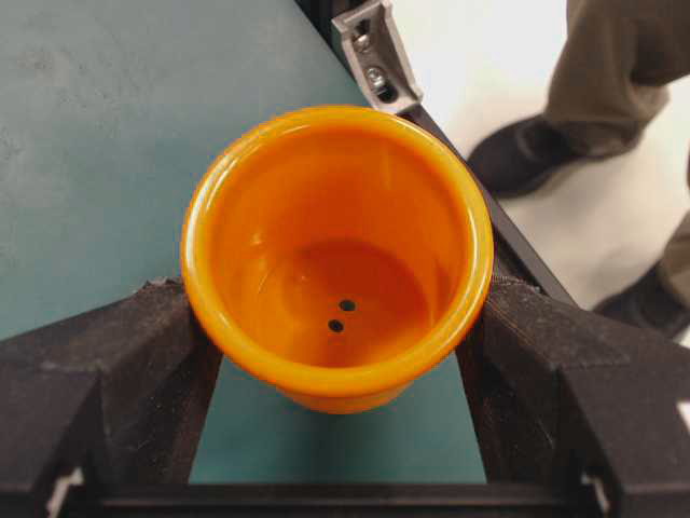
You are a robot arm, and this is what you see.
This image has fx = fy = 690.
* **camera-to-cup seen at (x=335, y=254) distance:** 17 cm.
